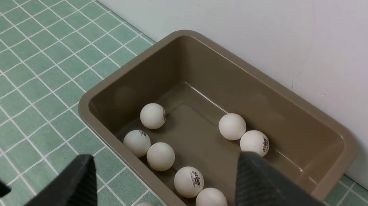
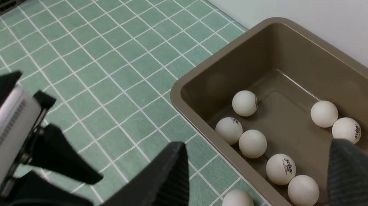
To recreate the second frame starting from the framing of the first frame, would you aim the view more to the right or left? left
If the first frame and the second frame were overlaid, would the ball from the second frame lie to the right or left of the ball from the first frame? right
